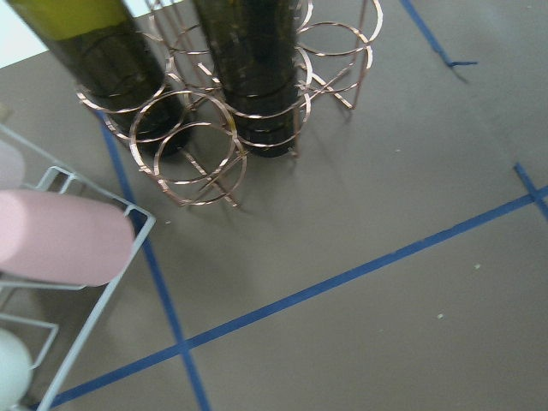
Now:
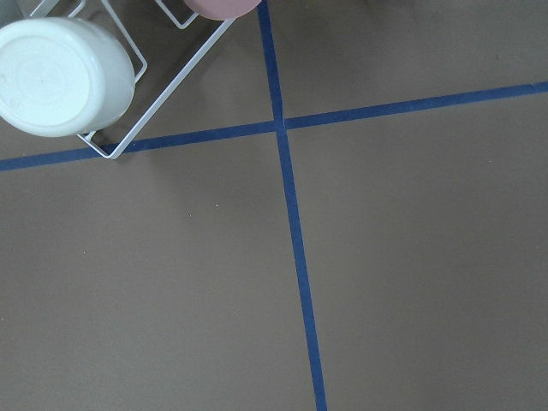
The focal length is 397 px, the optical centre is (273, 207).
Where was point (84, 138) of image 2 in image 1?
[11, 405]
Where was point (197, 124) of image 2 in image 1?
[110, 365]
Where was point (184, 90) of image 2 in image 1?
[95, 337]
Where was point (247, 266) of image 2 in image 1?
out of view
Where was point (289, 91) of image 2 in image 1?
[185, 314]
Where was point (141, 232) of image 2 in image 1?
out of view
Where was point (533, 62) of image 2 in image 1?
[388, 234]
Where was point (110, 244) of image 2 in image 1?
out of view
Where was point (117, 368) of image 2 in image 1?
out of view
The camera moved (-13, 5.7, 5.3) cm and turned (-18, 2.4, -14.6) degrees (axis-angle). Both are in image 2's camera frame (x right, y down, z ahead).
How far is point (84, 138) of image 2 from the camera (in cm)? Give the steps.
Same point in image 1: (11, 405)
Lens distortion: small
With the camera's turn undone = (11, 405) rotated by (18, -2.4, 14.6) degrees = (-18, 203)
Disparity in x = -18 - 84 = -102 px
Pixels from centre = -18 - 273 = -291 px
Depth = (focal length * move right - pixels from centre * move ahead) / disparity = (397 * (-13) - (-291) * 5.3) / (-102) = (-5161 - (-1542.3)) / (-102) = -3618.7 / (-102) = 35.5 cm
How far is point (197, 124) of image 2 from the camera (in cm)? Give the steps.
Same point in image 1: (110, 365)
Lens distortion: small
With the camera's turn undone = (110, 365) rotated by (18, -2.4, 14.6) degrees = (82, 190)
Disparity in x = 82 - 197 = -115 px
Pixels from centre = 82 - 273 = -191 px
Depth = (focal length * move right - pixels from centre * move ahead) / disparity = (397 * (-13) - (-191) * 5.3) / (-115) = (-5161 - (-1012.3)) / (-115) = -4148.7 / (-115) = 36.1 cm
